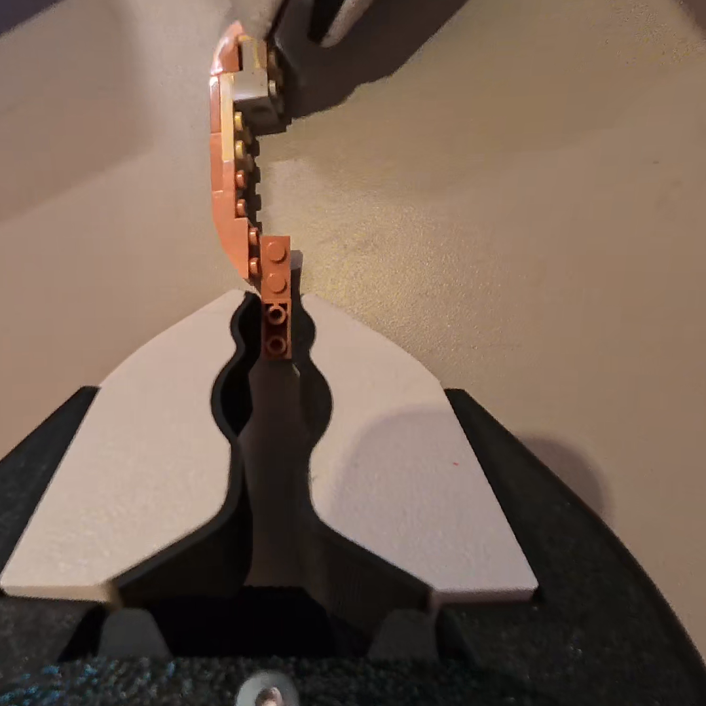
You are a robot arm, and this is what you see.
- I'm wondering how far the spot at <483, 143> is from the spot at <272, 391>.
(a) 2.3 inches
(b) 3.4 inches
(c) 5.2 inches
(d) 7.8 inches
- b
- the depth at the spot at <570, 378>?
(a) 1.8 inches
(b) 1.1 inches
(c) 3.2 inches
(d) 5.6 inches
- d
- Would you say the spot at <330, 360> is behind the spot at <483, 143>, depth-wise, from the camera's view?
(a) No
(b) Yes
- a
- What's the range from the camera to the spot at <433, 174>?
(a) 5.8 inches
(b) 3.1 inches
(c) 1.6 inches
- a
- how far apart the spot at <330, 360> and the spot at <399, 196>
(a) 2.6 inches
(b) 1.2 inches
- a
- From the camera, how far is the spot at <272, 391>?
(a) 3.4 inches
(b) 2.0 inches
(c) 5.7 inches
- c
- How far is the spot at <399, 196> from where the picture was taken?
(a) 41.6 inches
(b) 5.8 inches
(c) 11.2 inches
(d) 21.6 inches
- b
